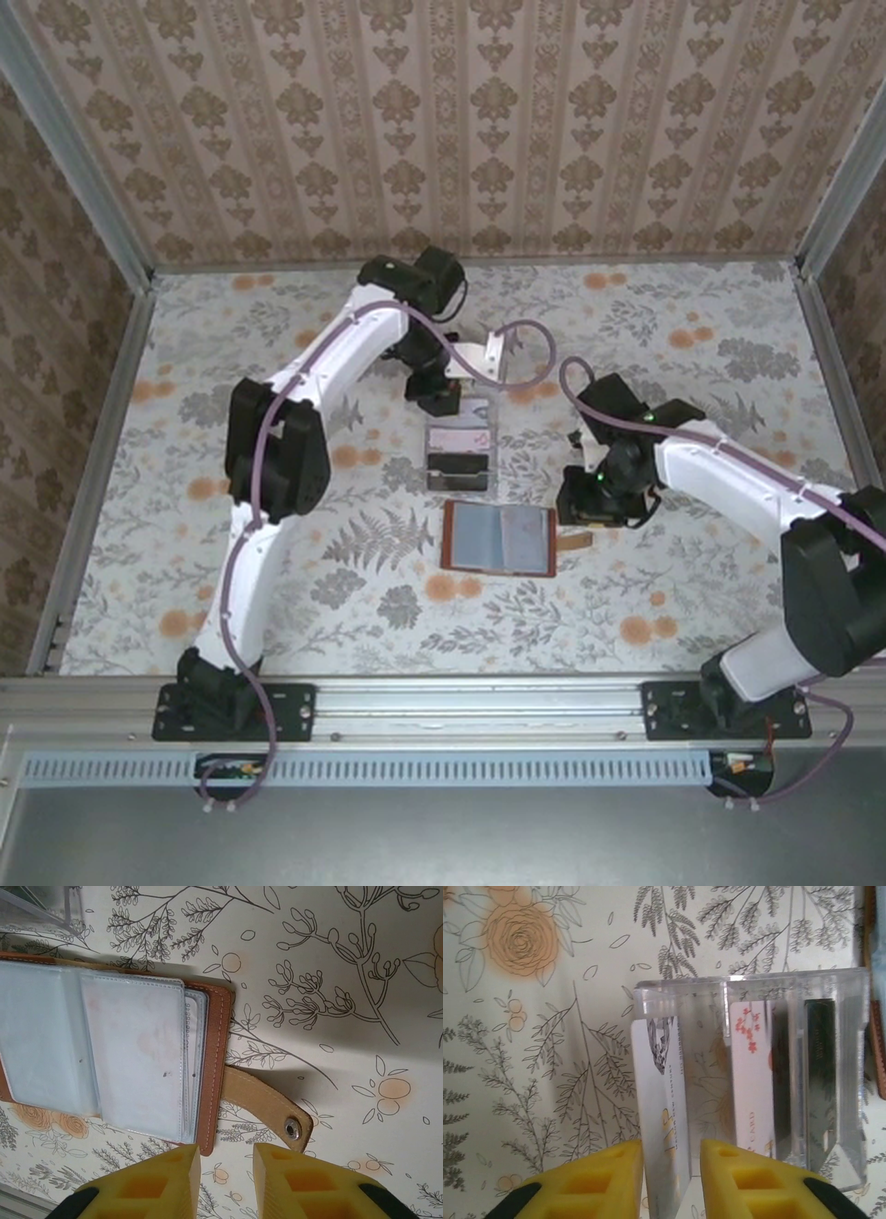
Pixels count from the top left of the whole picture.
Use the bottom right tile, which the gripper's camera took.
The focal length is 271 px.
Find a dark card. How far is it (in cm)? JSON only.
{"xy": [819, 1065], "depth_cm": 13.0}
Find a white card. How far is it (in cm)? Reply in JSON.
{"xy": [657, 1094], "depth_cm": 9.0}
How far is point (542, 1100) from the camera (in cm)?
16.8
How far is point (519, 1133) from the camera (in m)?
0.171
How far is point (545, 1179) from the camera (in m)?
0.065
